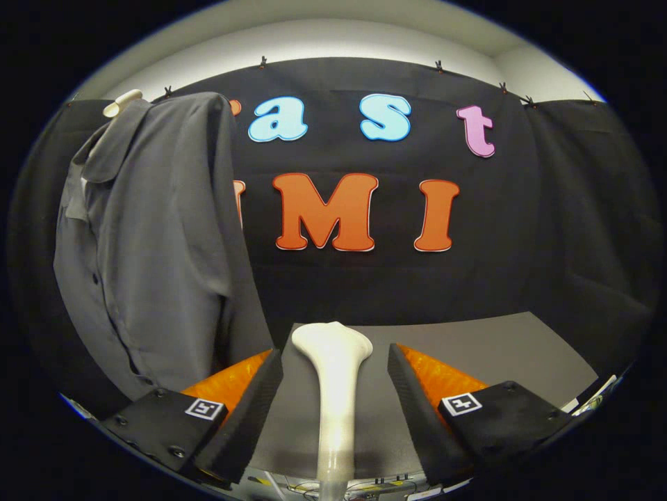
The picture puts the spot at pixel (168, 178) at a depth of 0.156 m.
The picture puts the spot at pixel (442, 137) at a depth of 0.756 m.
The picture puts the spot at pixel (184, 232) at a depth of 0.160 m.
The picture puts the spot at pixel (186, 274) at a depth of 0.162 m.
The picture puts the spot at pixel (169, 366) at a depth of 0.193 m.
The picture puts the spot at pixel (328, 285) at a depth of 0.947 m.
